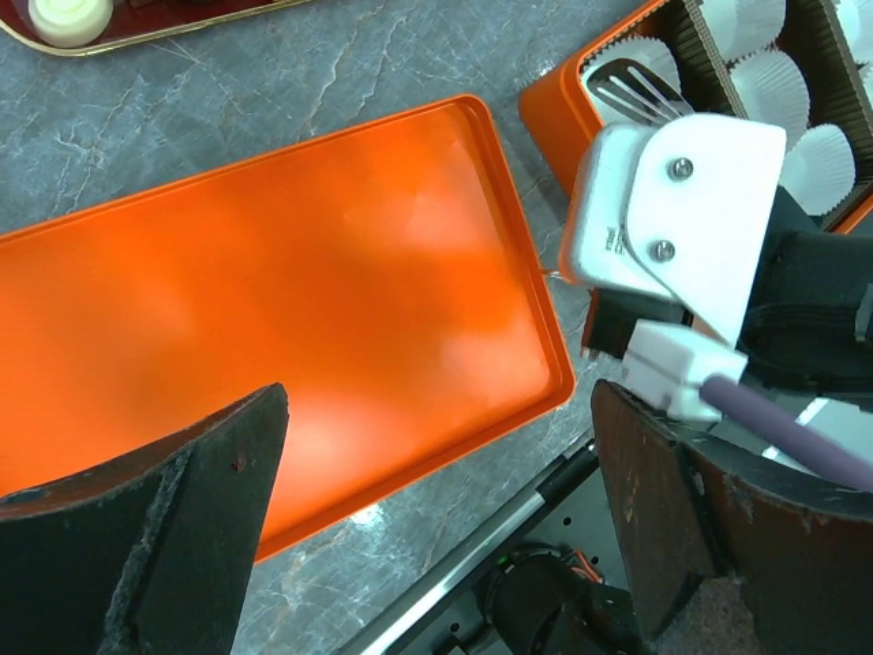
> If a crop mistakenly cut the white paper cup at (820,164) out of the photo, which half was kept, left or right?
Left
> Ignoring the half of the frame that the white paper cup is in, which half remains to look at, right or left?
Left
